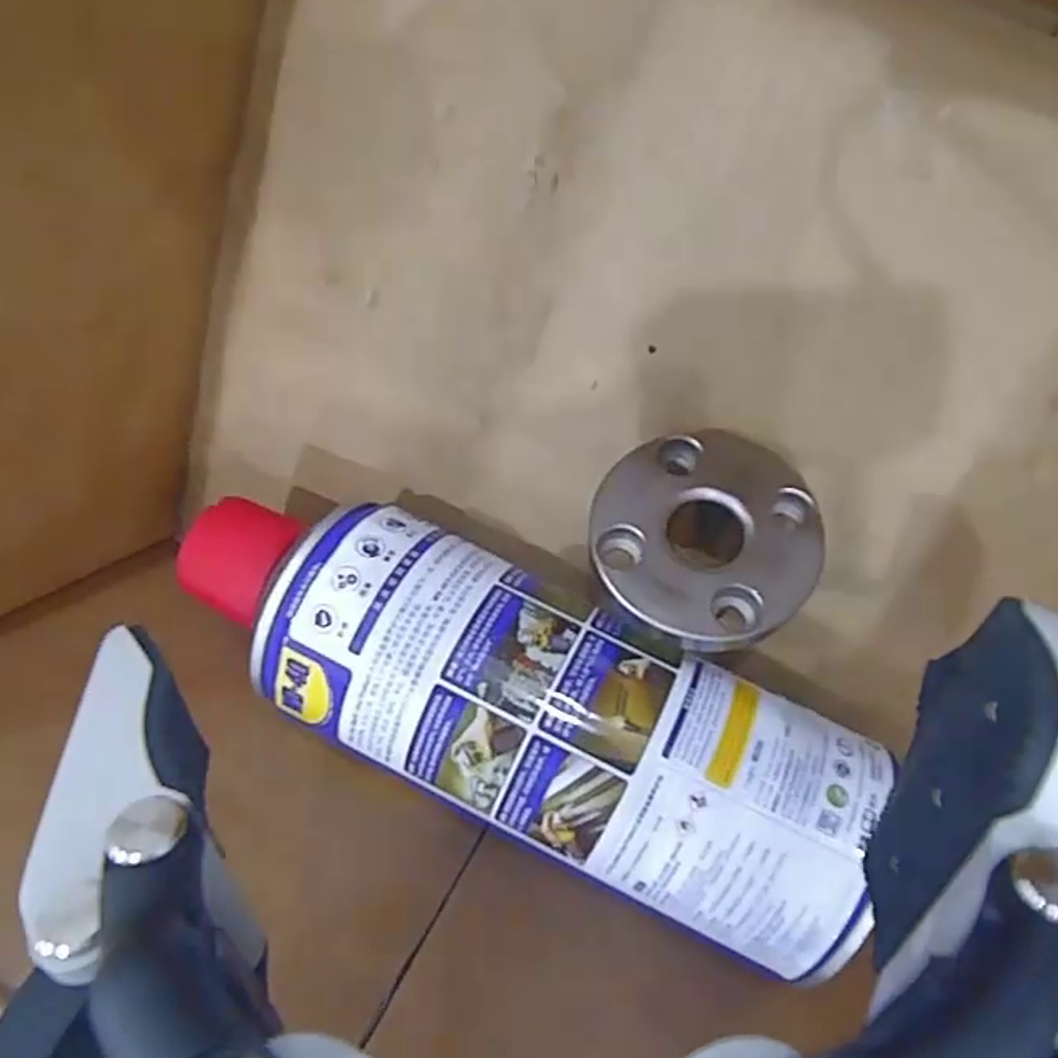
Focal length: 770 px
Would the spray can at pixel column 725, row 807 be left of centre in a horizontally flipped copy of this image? Yes
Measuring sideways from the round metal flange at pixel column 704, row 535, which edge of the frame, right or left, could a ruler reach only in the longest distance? Left
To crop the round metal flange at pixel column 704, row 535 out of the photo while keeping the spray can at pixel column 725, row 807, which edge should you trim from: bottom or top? Top
